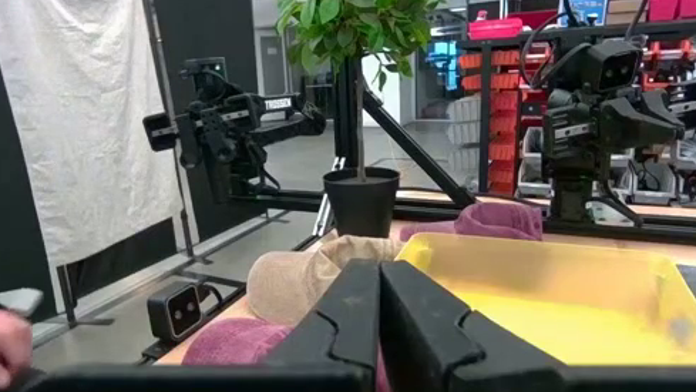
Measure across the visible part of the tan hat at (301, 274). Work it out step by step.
Real size ≈ 14.8 cm
Edge pixels: (251, 309), (358, 236)
Apparent size = sqrt((358 - 251)^2 + (309 - 236)^2) = 130 px
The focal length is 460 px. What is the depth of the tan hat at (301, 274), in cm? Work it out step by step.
Distance from the camera = focal length * real size / apparent size = 460 * 14.8 / 130 = 52.4 cm
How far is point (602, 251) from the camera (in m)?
0.464
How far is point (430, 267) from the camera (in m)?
0.542
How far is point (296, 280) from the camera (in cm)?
49.8
